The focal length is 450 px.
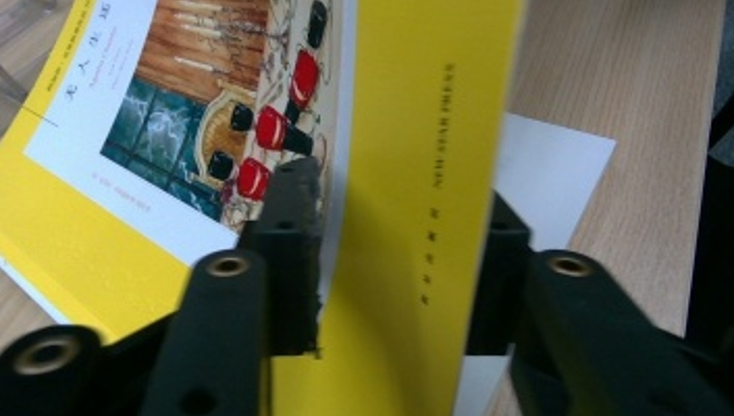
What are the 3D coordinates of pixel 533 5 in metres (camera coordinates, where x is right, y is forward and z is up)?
(0.079, 0.218, 0.096)

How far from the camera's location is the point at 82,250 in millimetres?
177

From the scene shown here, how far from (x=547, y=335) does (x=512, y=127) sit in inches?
4.91

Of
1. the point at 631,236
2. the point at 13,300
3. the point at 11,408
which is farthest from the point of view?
the point at 13,300

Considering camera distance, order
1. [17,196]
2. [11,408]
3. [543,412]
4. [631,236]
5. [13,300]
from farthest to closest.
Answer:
[17,196] > [13,300] > [631,236] > [543,412] > [11,408]

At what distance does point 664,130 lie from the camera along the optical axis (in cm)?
16.5

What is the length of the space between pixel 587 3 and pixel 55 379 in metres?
0.240

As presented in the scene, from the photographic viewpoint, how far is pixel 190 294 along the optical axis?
6.6 centimetres

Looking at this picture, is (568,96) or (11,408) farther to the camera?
(568,96)

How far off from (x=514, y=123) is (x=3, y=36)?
1.132ft

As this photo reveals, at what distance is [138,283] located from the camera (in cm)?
16.4

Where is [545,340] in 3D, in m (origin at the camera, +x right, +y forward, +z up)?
(0.026, 0.068, -0.019)

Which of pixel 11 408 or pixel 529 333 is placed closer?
pixel 11 408

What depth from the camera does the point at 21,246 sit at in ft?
0.603

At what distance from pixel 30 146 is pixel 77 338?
206 mm

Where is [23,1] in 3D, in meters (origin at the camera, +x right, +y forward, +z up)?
(-0.261, 0.326, 0.157)

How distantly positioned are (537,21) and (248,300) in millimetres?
199

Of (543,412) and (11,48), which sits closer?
(543,412)

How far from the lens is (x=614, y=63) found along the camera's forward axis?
0.614ft

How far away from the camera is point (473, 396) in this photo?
0.411 feet

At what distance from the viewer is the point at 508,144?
17.3cm

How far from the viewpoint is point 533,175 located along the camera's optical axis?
16.3cm

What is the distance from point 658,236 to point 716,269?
99 millimetres
